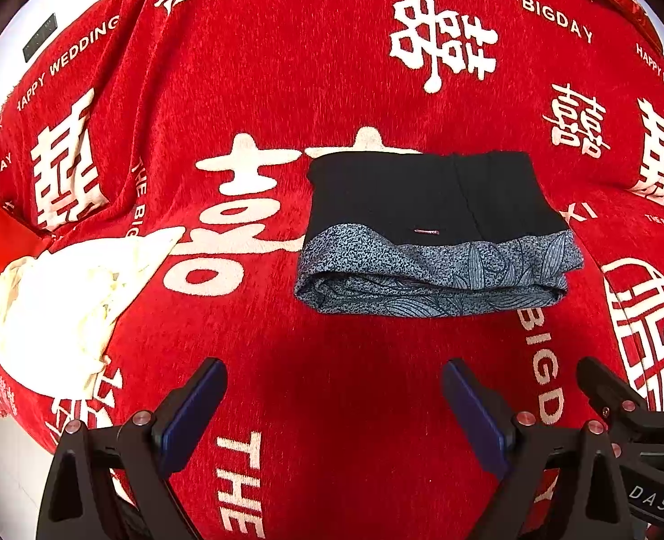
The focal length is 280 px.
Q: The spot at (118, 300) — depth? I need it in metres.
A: roughly 0.290 m
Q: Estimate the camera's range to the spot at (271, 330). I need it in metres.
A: roughly 0.246 m
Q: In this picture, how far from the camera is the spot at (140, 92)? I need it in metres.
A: roughly 0.342 m
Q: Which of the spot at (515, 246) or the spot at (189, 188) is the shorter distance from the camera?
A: the spot at (515, 246)
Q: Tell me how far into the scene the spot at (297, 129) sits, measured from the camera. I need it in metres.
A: roughly 0.381 m
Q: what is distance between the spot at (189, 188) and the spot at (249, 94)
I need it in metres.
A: roughly 0.196 m
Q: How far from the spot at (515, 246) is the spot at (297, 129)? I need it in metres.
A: roughly 0.336 m
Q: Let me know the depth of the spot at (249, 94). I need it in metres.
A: roughly 0.350 m
